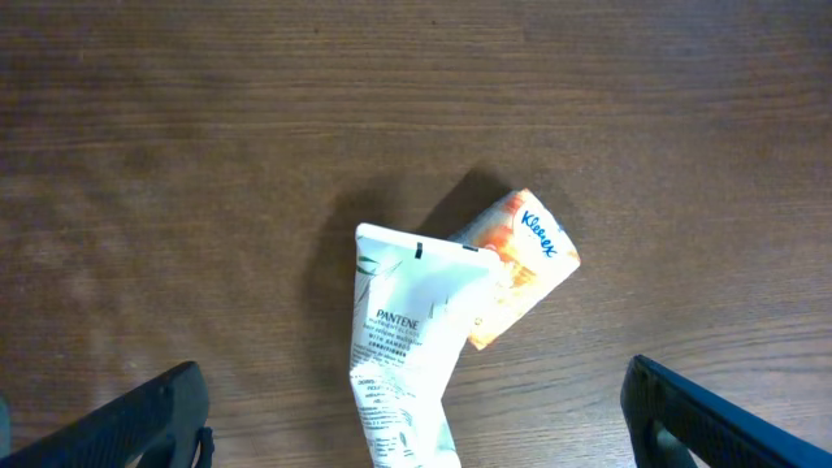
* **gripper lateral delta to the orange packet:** right 5 centimeters
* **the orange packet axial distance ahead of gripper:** 13 centimeters
